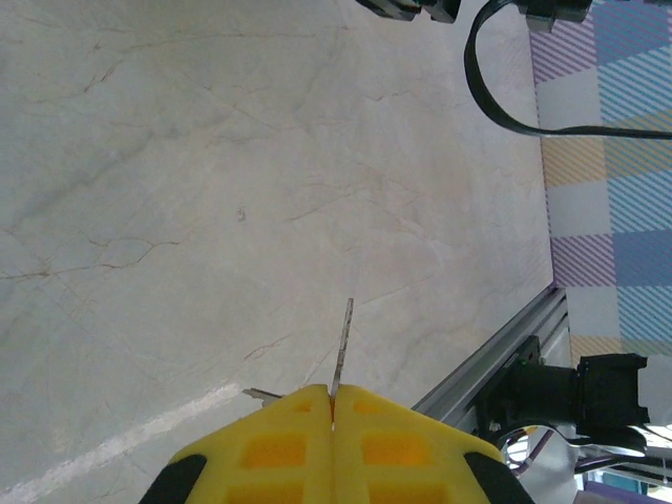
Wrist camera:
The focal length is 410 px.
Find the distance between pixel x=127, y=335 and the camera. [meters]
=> 0.162 m.
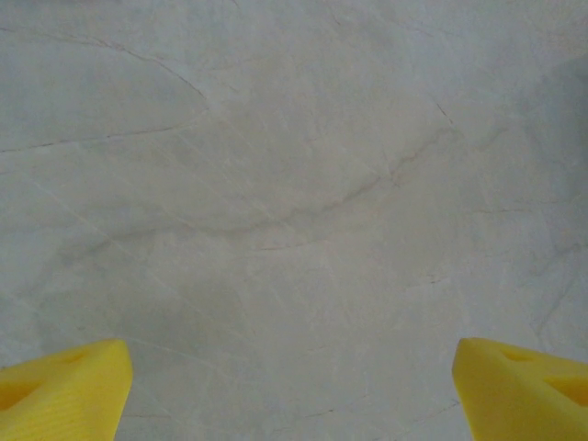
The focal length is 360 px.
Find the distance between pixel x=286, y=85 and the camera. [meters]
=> 0.196 m.
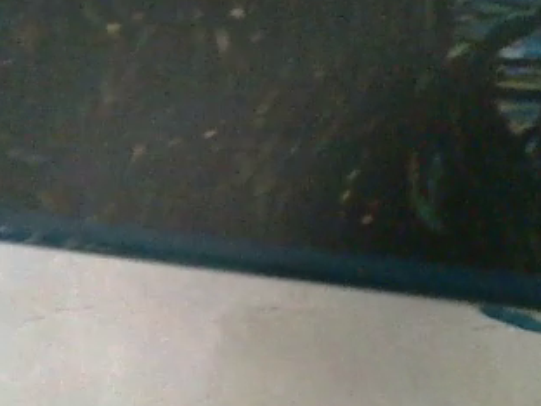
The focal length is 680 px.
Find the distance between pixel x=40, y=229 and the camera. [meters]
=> 0.064 m.
